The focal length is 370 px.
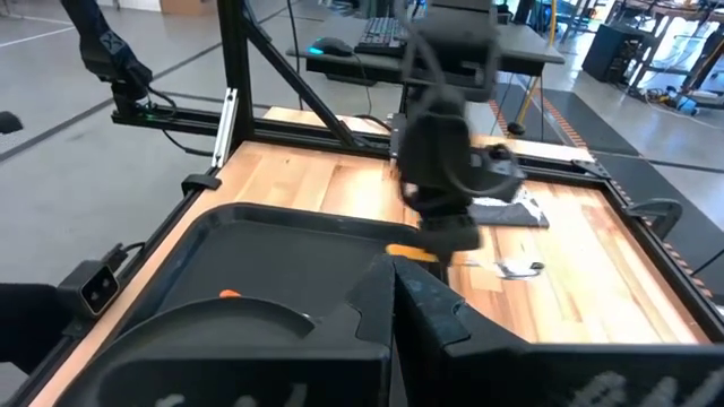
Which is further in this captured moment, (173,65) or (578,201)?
(173,65)

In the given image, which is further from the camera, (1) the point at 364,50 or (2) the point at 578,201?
(1) the point at 364,50

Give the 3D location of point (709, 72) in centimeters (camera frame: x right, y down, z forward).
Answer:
(378.3, -144.3, 392.3)

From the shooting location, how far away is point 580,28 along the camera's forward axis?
16.440 feet

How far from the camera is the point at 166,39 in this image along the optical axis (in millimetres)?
4088

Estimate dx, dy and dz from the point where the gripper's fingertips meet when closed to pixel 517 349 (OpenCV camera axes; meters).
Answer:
(0.007, -0.002, -0.068)

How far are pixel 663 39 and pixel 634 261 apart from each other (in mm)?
4860

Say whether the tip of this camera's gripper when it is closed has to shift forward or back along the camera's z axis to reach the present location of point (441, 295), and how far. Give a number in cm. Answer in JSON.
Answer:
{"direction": "back", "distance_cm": 3.1}

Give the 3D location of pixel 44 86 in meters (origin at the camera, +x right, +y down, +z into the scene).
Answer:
(-2.505, -0.960, 2.895)

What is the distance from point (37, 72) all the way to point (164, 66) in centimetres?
97.7

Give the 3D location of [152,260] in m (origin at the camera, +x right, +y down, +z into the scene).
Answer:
(-0.269, 0.070, 0.475)

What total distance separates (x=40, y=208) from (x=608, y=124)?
4251 mm

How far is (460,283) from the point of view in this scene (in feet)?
1.629

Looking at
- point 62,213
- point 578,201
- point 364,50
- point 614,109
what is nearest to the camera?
point 578,201

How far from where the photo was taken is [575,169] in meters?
0.761

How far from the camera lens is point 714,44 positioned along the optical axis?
3.734 m

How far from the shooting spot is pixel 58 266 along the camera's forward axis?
4.986ft

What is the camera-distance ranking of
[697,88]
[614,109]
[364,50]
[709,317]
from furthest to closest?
[697,88] > [614,109] > [364,50] > [709,317]

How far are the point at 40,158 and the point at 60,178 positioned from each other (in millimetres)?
288

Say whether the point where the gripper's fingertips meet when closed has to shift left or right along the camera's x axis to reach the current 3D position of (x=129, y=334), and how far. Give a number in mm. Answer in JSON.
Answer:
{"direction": "left", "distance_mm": 232}

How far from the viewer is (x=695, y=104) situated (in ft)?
12.479

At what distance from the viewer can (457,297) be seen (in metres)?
0.077

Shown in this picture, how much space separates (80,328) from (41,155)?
95.21 inches

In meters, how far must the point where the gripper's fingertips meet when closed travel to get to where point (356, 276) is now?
0.387

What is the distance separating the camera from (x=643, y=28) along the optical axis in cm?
418.7

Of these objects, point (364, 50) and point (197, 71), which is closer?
point (364, 50)

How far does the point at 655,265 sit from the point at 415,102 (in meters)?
0.509
